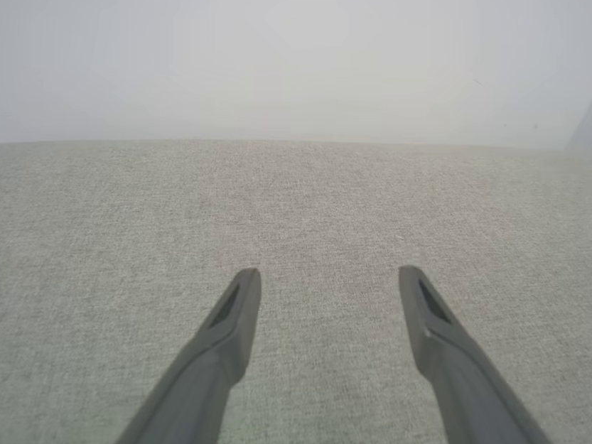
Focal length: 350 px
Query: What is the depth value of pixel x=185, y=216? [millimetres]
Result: 240
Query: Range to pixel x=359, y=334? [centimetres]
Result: 16.8
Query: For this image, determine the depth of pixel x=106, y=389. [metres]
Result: 0.149
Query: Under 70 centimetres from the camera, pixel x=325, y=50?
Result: yes
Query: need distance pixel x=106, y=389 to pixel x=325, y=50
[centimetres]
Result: 48.8
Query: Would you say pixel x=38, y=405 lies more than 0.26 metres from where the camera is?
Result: no
